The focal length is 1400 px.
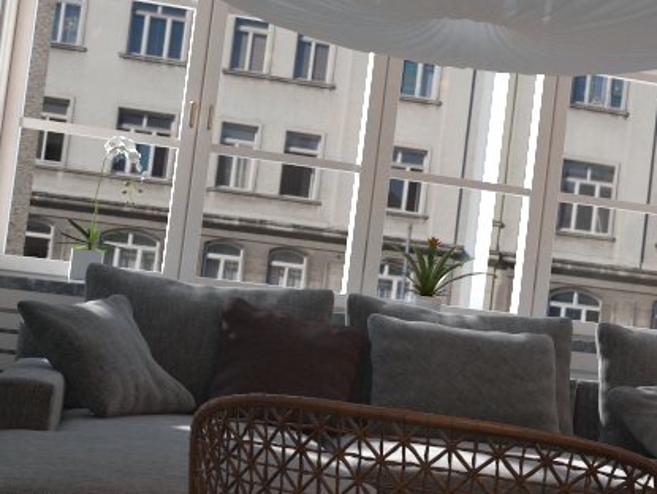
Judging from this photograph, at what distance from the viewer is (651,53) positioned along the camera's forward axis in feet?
9.82

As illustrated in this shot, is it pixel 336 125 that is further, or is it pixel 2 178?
pixel 336 125

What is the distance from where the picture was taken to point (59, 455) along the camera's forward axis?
3.14m

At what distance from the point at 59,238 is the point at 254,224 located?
8.47m

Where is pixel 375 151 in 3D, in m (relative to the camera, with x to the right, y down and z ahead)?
(0.19, -0.37, 5.42)

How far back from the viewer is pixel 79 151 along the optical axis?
62113 mm

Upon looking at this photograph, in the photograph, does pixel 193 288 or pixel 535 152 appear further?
pixel 535 152

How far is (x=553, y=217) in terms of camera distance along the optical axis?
18.1ft

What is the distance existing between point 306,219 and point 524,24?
188 ft

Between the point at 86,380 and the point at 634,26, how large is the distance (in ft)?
6.73

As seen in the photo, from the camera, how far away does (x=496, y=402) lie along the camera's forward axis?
15.0 ft

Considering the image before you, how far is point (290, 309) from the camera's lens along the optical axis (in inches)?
186

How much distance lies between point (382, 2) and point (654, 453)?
2.32m

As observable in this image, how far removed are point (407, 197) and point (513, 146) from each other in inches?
218

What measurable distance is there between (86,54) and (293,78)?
9166mm

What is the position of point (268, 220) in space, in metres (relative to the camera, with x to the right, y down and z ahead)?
(-2.52, -1.12, 60.50)

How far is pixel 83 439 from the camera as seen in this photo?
350cm

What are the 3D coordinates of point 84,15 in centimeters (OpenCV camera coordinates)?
(-1050, -1009, 6238)

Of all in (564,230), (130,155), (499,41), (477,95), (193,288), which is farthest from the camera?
(477,95)

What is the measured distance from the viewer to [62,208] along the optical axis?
62.0m

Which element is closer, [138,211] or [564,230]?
[564,230]

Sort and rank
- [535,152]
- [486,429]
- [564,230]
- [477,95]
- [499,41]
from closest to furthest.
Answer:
1. [486,429]
2. [499,41]
3. [535,152]
4. [564,230]
5. [477,95]

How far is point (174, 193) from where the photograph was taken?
17.4 ft
